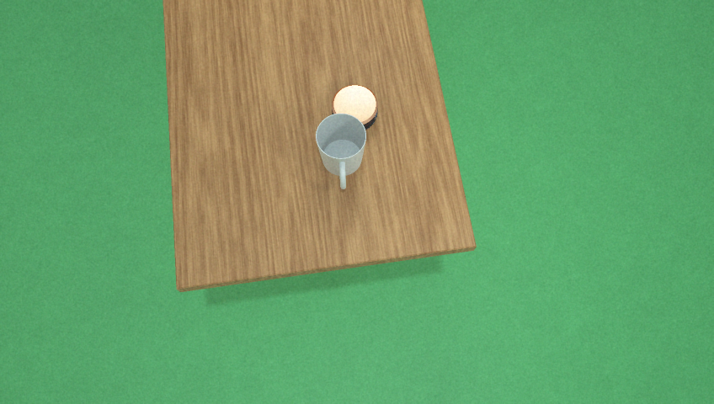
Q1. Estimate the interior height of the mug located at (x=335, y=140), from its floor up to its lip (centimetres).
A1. Approximately 8.8 centimeters

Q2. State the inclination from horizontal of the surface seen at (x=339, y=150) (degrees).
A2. Approximately 0°

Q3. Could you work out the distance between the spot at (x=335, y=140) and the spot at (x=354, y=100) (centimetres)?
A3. Approximately 7.9 centimeters

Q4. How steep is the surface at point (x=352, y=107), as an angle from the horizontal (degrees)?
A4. Approximately 0°

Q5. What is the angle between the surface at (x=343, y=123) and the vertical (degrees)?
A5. Approximately 4°

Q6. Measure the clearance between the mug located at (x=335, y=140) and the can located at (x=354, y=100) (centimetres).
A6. Approximately 1.3 centimeters

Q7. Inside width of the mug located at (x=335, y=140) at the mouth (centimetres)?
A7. Approximately 8.3 centimeters

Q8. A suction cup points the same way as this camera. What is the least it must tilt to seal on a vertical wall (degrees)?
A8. Approximately 70°

